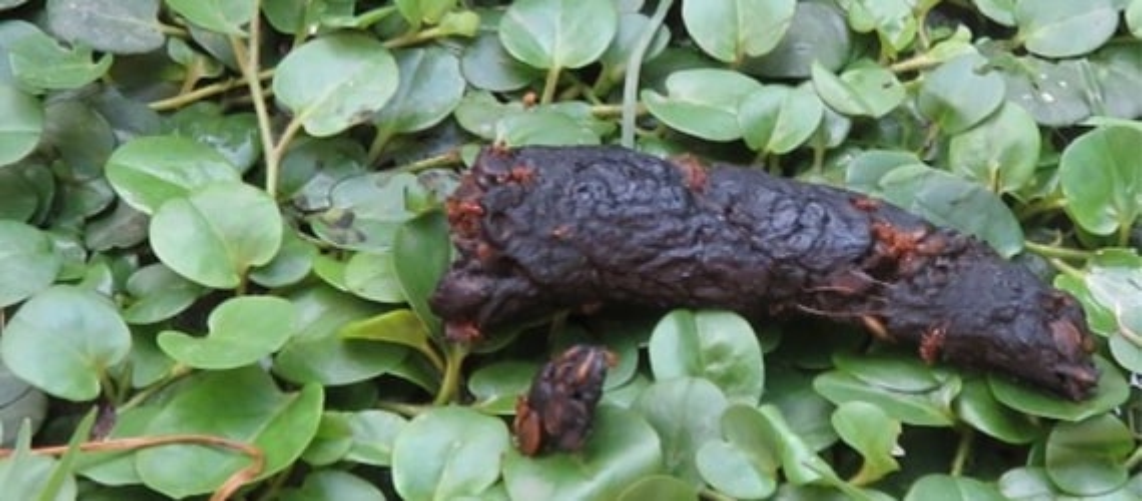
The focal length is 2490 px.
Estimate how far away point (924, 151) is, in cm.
30.9
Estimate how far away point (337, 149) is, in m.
0.307
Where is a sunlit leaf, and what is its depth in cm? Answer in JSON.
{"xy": [335, 81], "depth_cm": 30.5}
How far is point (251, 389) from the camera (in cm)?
27.8
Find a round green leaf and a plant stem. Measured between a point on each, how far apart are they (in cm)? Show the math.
Round green leaf: at (938, 199), depth ≈ 29.6 cm
Plant stem: at (203, 93), depth ≈ 31.3 cm
Difference across the image ≈ 9.1 cm
Depth difference = 31.3 − 29.6 = 1.7 cm
Total distance = √(difference across the image² + depth difference²) = √(9.1² + 1.7²) = 9.3 cm
